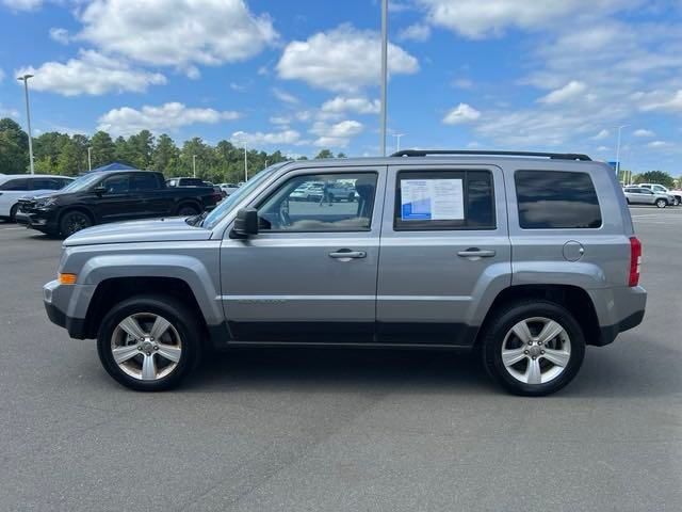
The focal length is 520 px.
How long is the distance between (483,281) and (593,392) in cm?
139

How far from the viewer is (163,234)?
4.10 metres

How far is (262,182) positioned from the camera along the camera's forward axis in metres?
4.17

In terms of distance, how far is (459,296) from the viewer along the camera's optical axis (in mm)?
3967

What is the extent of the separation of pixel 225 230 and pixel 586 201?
283 cm

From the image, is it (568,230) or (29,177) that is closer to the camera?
(568,230)

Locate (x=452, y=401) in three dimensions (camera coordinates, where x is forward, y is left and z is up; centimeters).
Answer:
(402, -87, -113)

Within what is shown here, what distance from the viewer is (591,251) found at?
3936 millimetres

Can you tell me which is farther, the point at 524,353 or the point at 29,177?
the point at 29,177

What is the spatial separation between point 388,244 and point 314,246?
561 mm

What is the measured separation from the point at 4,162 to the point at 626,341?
79598mm

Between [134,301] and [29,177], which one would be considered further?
[29,177]

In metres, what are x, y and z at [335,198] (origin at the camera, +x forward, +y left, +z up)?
(4.15, 0.05, 0.46)

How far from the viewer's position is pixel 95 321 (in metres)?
4.25

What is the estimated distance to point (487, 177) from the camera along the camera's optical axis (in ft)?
13.4

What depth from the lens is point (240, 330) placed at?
4.13 m

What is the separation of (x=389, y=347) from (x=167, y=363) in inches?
70.8

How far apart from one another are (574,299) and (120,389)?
3.76m

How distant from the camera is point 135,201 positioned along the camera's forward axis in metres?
14.5

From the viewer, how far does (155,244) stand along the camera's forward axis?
13.3 ft

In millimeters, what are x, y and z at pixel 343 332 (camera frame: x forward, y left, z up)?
(4094, -21, -602)
